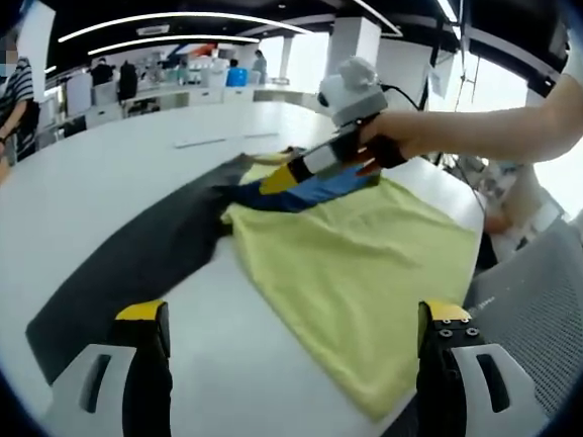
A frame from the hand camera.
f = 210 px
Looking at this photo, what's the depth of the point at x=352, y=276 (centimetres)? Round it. 21 centimetres
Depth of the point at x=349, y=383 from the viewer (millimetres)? 128 millimetres
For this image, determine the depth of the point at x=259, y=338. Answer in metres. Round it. 0.16 metres
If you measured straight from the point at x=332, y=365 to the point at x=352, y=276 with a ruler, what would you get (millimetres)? 97 millimetres
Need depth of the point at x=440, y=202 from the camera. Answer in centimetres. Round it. 39 centimetres
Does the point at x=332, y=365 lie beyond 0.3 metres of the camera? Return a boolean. False
